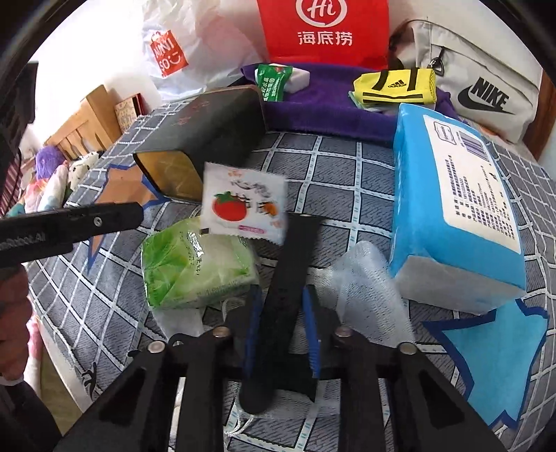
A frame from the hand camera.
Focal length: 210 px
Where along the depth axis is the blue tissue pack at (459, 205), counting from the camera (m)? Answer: 0.081
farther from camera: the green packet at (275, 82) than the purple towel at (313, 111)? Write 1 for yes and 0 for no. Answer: 1
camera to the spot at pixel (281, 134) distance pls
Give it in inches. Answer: 8.6
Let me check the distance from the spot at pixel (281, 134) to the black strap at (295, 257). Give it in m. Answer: 0.152
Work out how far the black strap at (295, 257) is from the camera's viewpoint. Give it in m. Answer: 0.137
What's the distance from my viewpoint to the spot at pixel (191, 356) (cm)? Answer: 6.2
